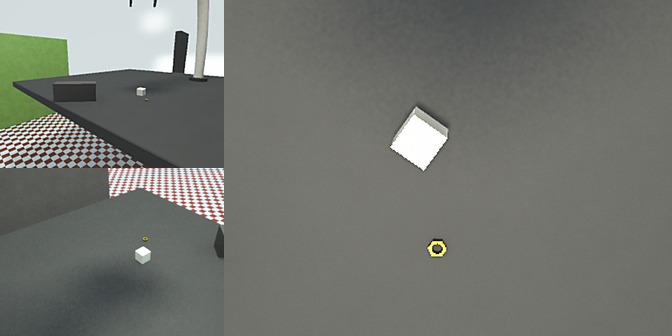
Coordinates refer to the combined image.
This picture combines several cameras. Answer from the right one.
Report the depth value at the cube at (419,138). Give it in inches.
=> 16.2 inches.
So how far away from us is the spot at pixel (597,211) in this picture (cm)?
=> 44.6 centimeters.
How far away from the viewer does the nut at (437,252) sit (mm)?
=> 453 millimeters.
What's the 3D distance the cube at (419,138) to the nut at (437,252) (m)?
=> 0.079 meters.
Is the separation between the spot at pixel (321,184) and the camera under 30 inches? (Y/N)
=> Y.
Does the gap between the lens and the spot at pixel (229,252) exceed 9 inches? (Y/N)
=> Y.
